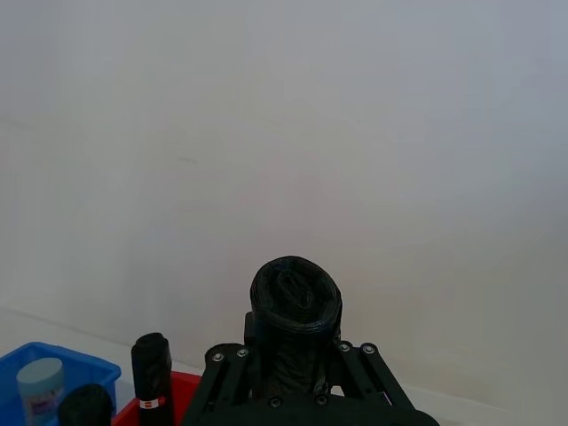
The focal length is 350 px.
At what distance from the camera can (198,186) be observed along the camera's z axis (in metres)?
0.514

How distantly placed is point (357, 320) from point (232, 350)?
1.169ft

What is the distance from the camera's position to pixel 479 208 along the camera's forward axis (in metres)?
0.384

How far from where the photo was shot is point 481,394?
0.427m

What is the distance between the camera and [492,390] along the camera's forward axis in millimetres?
421

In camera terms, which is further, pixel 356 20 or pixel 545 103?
pixel 356 20

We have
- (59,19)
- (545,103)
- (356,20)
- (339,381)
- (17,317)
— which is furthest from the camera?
(17,317)

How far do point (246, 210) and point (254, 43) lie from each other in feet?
0.719

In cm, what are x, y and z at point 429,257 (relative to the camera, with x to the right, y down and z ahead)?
(17.5, 5.3, 41.5)

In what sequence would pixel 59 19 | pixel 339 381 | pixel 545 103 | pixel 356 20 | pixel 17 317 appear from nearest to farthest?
pixel 339 381 → pixel 545 103 → pixel 356 20 → pixel 59 19 → pixel 17 317

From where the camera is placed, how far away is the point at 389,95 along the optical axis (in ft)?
1.294

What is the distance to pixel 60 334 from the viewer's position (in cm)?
66.4

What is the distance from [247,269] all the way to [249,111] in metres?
0.223

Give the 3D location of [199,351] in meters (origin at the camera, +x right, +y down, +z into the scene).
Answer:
(-0.139, 0.232, 0.582)

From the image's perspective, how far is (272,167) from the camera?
46.5cm

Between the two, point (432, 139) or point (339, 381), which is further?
point (432, 139)

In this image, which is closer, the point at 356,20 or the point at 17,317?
the point at 356,20

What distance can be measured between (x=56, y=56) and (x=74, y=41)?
4.6 centimetres

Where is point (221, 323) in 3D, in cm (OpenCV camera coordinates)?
(-9.6, 17.4, 55.2)

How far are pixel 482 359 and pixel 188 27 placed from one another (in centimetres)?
56.5

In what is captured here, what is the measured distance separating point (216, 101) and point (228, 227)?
0.177 metres

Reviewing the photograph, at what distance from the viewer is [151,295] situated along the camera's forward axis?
59.2 cm

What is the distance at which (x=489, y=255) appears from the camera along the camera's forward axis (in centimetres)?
39.0
